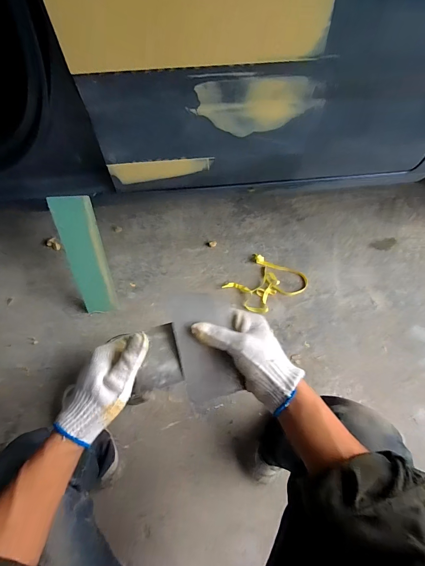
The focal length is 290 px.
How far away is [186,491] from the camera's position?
2.456 ft

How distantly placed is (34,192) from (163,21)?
0.53m

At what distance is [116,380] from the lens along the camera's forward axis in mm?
326

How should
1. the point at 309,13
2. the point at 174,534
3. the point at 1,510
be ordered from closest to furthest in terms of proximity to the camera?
the point at 1,510 → the point at 309,13 → the point at 174,534

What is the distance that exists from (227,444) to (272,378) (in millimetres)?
590

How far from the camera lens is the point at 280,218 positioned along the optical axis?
47.55 inches

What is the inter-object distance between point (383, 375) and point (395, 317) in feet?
0.76

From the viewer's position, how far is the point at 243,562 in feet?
2.18

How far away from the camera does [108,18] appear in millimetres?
447

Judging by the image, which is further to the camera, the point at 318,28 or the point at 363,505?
the point at 318,28

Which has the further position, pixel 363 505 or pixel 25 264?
pixel 25 264

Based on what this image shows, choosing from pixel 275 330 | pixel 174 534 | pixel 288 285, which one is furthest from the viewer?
pixel 288 285

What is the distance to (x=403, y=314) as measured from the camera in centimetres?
102.3

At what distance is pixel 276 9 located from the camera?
17.71 inches

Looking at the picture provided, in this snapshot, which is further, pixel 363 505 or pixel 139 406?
pixel 139 406

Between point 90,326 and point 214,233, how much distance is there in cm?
57.6

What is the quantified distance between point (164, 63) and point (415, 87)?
50.8 cm

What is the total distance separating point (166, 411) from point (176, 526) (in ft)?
0.85

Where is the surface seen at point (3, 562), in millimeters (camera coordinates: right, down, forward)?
(-178, 237, 249)

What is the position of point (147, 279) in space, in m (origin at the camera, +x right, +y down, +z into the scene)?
(-0.244, -0.013, 1.096)

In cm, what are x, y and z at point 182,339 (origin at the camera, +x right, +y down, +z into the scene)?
(-3.6, 7.0, 35.9)

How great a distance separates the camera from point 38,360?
3.053ft

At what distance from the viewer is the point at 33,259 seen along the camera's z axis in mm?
1146
